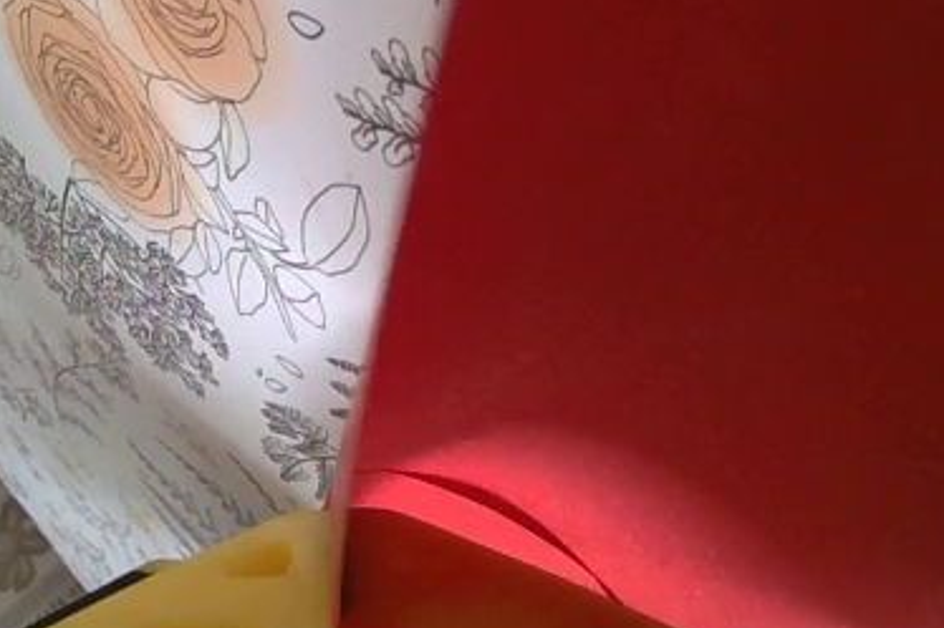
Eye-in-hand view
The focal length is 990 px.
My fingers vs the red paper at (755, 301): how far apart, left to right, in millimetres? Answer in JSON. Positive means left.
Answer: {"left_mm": -30}
